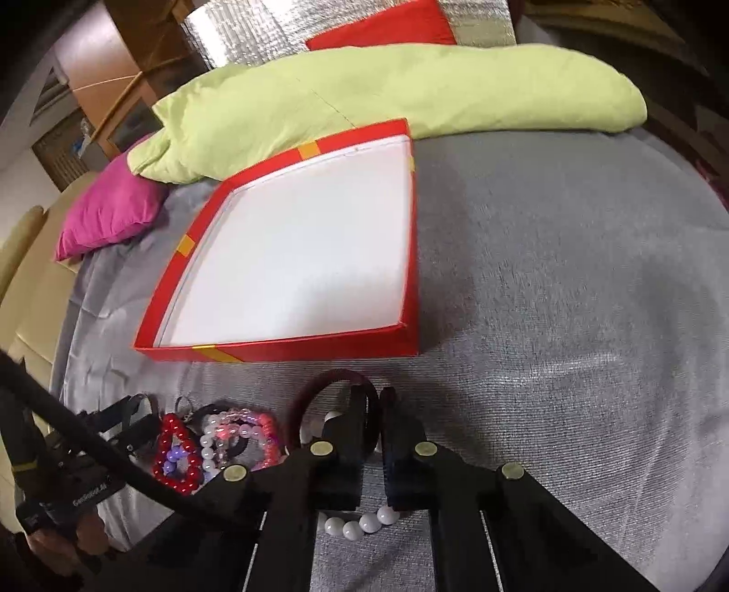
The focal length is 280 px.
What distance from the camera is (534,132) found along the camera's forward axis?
233 mm

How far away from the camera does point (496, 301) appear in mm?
142

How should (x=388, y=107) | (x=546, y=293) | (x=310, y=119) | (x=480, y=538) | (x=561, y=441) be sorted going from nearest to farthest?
(x=480, y=538) < (x=561, y=441) < (x=546, y=293) < (x=388, y=107) < (x=310, y=119)

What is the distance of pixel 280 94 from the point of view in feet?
0.854

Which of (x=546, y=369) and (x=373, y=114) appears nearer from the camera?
(x=546, y=369)

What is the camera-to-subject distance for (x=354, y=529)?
0.337 feet

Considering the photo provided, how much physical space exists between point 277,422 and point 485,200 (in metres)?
0.210

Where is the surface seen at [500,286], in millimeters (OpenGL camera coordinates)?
(74, 20, -146)

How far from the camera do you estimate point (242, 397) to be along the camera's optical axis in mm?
162

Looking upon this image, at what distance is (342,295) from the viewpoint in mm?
172

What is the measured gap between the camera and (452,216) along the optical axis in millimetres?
187

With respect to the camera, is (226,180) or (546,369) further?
(226,180)

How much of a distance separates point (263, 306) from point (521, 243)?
0.602 ft

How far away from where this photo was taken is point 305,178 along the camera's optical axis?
28.1cm

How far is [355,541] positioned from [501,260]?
6.87 inches

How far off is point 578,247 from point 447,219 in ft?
0.316

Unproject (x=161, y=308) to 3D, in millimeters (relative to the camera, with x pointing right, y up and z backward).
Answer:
(-222, 14, -239)

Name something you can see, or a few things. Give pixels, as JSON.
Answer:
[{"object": "white bead bracelet", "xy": [360, 521]}, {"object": "black cable", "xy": [91, 437]}, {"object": "dark red bangle", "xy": [319, 387]}]
